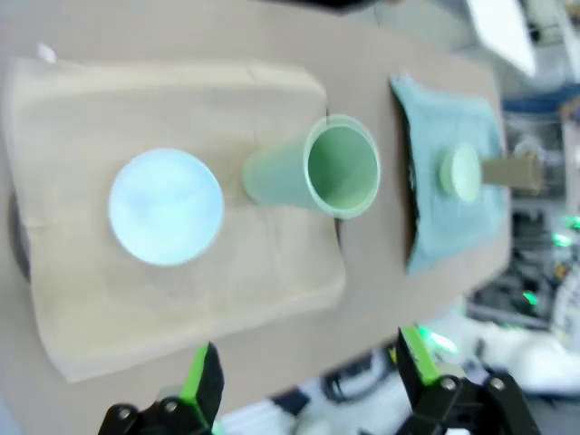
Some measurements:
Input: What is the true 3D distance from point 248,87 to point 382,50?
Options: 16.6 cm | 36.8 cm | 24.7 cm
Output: 36.8 cm
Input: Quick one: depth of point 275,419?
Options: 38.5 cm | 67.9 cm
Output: 67.9 cm
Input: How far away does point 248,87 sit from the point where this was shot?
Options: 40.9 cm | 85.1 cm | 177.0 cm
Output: 40.9 cm
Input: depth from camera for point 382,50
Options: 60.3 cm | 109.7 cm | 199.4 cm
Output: 60.3 cm
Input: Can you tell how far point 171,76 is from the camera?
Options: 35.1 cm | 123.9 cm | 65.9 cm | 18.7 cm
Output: 35.1 cm
